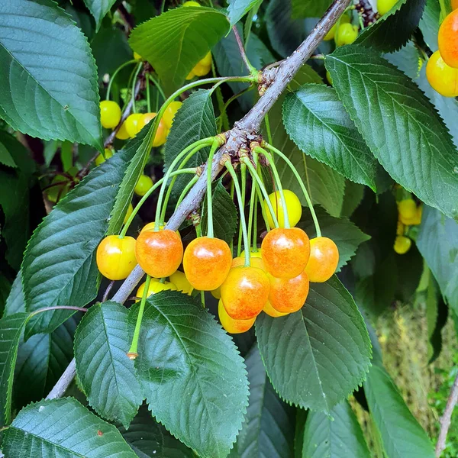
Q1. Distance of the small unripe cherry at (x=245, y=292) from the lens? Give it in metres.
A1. About 0.252 metres

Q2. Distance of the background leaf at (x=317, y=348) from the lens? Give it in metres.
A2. About 0.334 metres

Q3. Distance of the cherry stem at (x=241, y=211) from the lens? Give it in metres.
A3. About 0.263 metres

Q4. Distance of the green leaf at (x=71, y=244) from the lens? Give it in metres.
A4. About 0.337 metres

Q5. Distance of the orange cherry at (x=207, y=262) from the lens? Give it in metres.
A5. About 0.251 metres

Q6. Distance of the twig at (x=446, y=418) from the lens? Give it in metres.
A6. About 0.435 metres

